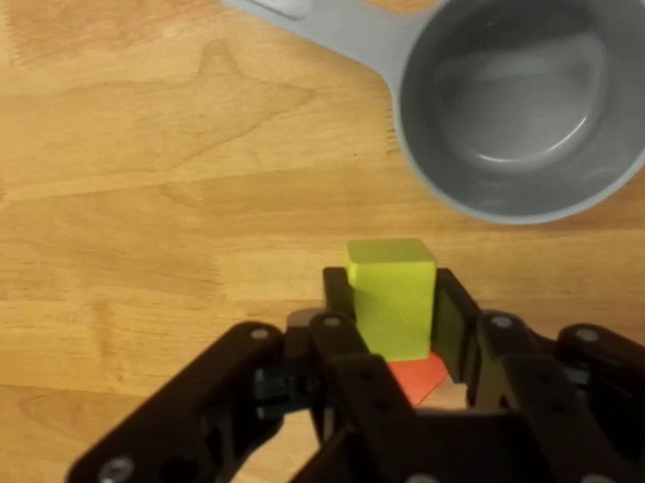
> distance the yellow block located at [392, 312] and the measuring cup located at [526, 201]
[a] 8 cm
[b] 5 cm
a
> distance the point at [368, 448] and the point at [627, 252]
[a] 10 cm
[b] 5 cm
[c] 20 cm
c
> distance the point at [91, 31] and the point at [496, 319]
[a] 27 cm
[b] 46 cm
a
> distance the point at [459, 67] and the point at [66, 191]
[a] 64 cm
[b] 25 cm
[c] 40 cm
b
